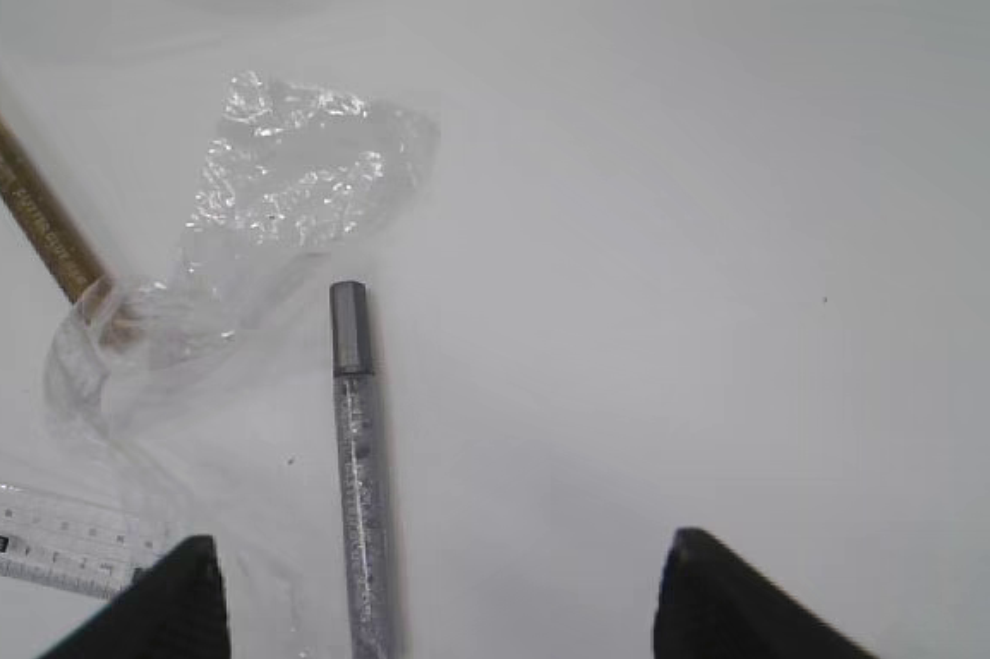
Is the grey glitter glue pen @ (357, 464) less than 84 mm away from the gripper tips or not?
nope

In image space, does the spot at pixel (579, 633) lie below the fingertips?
yep

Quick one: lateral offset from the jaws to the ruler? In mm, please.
left by 142 mm

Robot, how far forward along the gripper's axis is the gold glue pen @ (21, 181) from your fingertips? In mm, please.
213 mm

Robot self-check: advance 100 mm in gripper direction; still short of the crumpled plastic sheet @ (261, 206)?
yep

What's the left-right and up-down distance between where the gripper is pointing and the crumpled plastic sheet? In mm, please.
left by 59 mm; up by 4 mm

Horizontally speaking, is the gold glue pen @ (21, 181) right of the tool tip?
nope

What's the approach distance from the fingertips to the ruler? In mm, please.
147 mm

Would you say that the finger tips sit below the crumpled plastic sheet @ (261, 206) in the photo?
yep

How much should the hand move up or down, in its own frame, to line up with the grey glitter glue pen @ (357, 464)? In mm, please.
down by 63 mm

